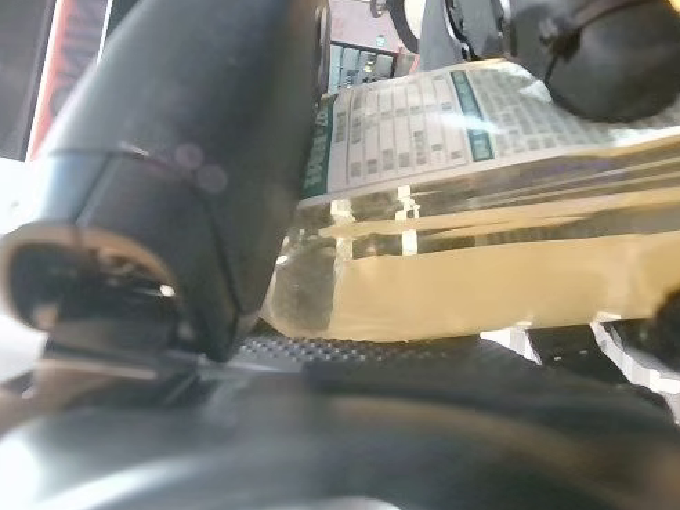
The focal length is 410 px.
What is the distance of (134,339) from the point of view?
5.3 cm

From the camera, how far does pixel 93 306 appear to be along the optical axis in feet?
0.175

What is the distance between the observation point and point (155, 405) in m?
0.052

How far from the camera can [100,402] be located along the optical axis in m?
0.052

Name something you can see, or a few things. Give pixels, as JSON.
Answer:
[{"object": "bottle", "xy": [523, 268]}]

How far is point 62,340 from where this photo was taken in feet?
0.167
